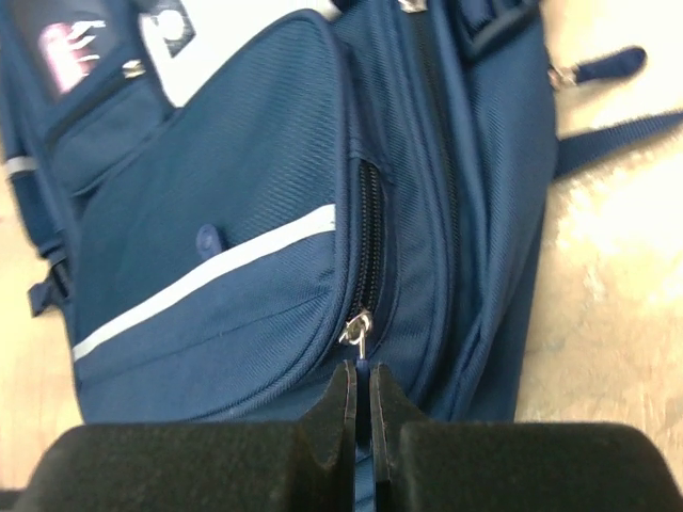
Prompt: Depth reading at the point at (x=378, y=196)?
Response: About 6.4 inches.

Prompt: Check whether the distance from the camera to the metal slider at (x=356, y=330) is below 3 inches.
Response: No.

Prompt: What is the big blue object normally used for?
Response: It is a bag used for carrying belongings.

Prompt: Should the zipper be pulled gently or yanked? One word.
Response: Gently

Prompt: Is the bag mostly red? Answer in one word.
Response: No

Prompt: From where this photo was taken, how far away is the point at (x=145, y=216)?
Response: About 10.0 inches.

